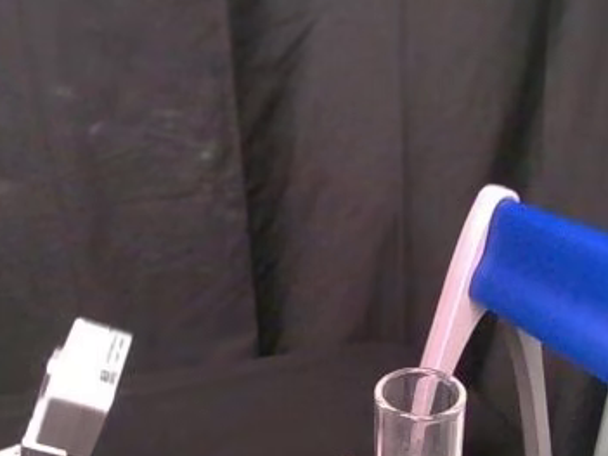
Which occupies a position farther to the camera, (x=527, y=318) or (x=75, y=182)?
(x=75, y=182)

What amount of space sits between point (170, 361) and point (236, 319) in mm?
91

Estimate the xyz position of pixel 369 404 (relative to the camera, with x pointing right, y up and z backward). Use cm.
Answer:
(7.1, -19.0, -72.0)

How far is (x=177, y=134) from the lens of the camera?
728mm

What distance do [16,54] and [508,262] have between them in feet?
1.658

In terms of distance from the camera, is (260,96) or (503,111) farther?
(503,111)

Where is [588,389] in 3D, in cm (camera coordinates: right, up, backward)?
(41.0, -23.2, -94.0)

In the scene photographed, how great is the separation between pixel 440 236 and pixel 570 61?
0.833 feet

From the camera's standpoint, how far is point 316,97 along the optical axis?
2.493 ft

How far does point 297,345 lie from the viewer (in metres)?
0.852

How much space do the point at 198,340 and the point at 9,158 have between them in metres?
0.279

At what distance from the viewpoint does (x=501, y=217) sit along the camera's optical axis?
0.436 metres

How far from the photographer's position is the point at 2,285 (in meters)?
0.735

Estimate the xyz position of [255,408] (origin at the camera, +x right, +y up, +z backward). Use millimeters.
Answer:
(-51, -191, -717)

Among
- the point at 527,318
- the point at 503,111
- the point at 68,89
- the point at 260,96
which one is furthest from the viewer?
the point at 503,111

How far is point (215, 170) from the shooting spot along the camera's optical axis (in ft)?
2.453

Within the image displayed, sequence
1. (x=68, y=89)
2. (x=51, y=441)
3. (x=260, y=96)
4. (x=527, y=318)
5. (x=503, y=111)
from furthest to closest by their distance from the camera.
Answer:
(x=503, y=111) > (x=260, y=96) > (x=68, y=89) > (x=527, y=318) > (x=51, y=441)

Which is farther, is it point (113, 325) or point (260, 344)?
point (260, 344)

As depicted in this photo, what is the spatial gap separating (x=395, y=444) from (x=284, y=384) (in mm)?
658

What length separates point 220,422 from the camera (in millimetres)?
693

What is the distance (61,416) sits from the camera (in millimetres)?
265

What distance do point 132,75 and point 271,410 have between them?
36.7cm

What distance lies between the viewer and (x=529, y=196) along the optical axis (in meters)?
0.843
